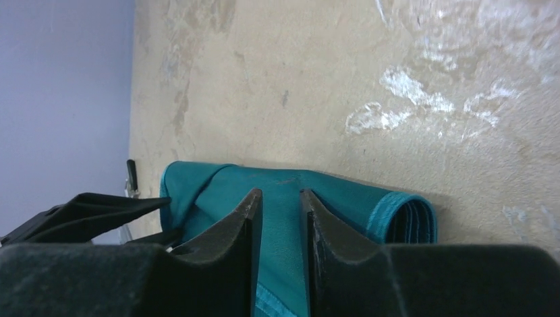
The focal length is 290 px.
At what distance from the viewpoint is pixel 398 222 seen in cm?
11.2

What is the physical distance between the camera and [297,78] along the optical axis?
0.173 meters

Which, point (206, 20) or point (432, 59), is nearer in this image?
point (432, 59)

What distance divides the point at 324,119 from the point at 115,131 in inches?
22.81

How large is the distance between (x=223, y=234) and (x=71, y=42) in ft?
1.970

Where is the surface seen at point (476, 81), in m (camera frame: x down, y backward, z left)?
(-0.026, -0.099, -0.067)

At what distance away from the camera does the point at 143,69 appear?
476 mm

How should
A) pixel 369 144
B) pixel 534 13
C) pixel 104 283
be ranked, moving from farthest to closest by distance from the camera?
pixel 369 144 → pixel 534 13 → pixel 104 283

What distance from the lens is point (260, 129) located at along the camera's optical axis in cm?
20.5

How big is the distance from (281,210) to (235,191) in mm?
53

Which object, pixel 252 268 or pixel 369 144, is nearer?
pixel 252 268

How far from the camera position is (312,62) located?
0.532 feet

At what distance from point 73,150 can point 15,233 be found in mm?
445

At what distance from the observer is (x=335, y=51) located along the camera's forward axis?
14.9 centimetres

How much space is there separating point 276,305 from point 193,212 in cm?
12.8

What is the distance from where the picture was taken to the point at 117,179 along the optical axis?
64.1 centimetres

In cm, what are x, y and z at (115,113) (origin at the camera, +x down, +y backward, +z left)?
(-9.1, -59.4, 33.2)

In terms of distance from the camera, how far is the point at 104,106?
1.896 feet

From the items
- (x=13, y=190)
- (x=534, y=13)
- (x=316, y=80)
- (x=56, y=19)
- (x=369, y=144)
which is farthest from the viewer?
(x=13, y=190)

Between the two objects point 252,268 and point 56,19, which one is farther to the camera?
point 56,19

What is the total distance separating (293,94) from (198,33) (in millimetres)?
167

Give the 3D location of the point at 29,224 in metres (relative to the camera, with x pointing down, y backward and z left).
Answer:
(0.048, -0.212, 0.182)

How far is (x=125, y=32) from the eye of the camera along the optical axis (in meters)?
0.556
